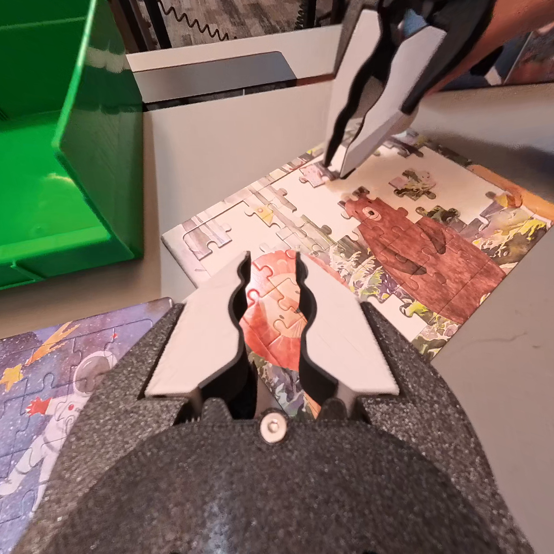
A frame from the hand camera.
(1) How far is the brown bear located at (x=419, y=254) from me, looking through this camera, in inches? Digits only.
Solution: 7.7
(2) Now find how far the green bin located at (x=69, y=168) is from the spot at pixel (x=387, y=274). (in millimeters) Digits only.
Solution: 214
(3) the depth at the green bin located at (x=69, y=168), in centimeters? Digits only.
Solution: 11.7
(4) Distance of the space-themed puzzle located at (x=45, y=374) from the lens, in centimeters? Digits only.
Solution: 15.6
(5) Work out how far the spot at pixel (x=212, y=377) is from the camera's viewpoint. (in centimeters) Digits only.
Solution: 6.6
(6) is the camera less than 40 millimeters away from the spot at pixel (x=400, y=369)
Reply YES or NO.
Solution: NO
